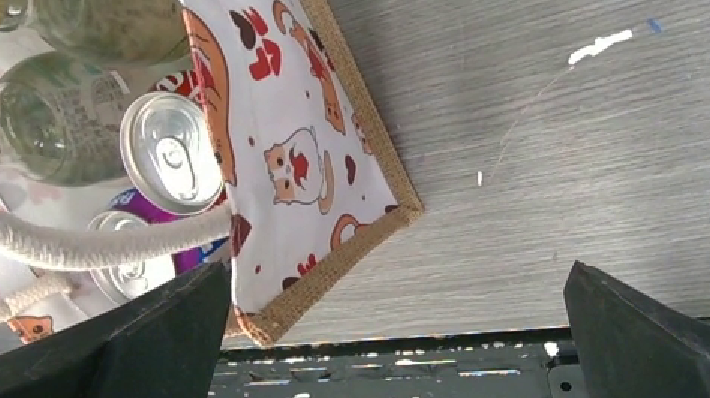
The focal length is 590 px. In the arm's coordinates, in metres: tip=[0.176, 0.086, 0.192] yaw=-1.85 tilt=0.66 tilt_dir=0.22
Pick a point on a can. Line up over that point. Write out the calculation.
Can: at (164, 133)
Where the gripper would land: (518, 143)
Error right in the image ~ -0.128 m
Error up in the image ~ 0.017 m
Image right, in the arm's axes = (cos(yaw), sin(yaw)) = (cos(-1.85), sin(-1.85)) = (-0.276, -0.961)
Image up, in the arm's axes = (-sin(yaw), cos(yaw)) = (0.961, -0.276)
Move = error right * image right + error up * image up = -0.128 * (-0.276, -0.961) + 0.017 * (0.961, -0.276) = (0.052, 0.118) m
Goal = tip + move = (0.176, 0.086) + (0.052, 0.118) = (0.228, 0.204) m
Distance to move = sqrt(0.052**2 + 0.118**2) = 0.129 m
Lined up to begin with (within 0.02 m)? 0.129 >= 0.02, so no
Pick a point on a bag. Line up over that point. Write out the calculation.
Bag: at (319, 189)
Where the gripper would land: (518, 143)
Error right in the image ~ -0.073 m
Error up in the image ~ -0.010 m
Image right, in the arm's axes = (cos(yaw), sin(yaw)) = (cos(-1.85), sin(-1.85)) = (-0.276, -0.961)
Image up, in the arm's axes = (-sin(yaw), cos(yaw)) = (0.961, -0.276)
Move = error right * image right + error up * image up = -0.073 * (-0.276, -0.961) + (-0.010) * (0.961, -0.276) = (0.011, 0.073) m
Goal = tip + move = (0.176, 0.086) + (0.011, 0.073) = (0.187, 0.159) m
Distance to move = sqrt(0.011**2 + 0.073**2) = 0.074 m
Lined up to begin with (within 0.02 m)? 0.074 >= 0.02, so no
